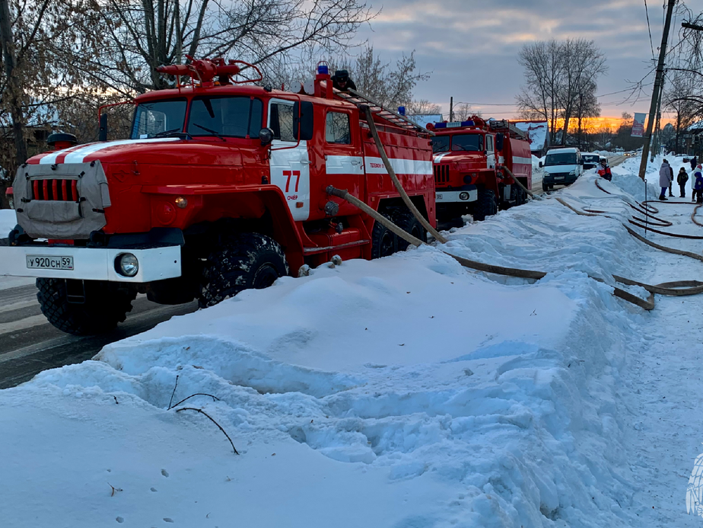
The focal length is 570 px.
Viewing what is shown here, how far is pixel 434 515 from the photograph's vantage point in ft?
7.59

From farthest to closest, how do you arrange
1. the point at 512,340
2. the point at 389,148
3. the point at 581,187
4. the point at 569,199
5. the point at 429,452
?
the point at 581,187 → the point at 569,199 → the point at 389,148 → the point at 512,340 → the point at 429,452

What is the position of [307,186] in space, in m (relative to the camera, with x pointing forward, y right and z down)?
(6.98, -0.53, -0.96)

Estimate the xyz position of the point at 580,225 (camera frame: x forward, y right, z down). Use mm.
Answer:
(12745, 5165, -862)

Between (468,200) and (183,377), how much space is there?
1263cm

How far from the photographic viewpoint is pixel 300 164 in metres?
6.81

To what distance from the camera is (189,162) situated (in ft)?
17.2

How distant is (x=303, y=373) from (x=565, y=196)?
18414mm

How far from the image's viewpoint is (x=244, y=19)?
1377cm

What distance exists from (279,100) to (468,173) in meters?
9.76

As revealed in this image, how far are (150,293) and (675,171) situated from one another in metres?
53.2

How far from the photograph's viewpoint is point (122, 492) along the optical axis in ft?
7.75

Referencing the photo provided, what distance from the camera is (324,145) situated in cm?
734

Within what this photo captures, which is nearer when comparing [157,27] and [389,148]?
[389,148]

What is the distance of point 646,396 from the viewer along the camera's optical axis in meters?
4.60

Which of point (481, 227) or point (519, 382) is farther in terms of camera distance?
point (481, 227)

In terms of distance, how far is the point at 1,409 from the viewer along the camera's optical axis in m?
2.85

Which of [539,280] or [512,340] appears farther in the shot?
[539,280]

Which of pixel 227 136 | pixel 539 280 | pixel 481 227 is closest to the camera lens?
pixel 227 136

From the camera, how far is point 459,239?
30.8ft

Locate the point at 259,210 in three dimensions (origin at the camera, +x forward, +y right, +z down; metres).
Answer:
(6.27, -1.00, -0.59)

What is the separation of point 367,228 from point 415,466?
587 centimetres

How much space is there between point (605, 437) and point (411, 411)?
1.33 meters
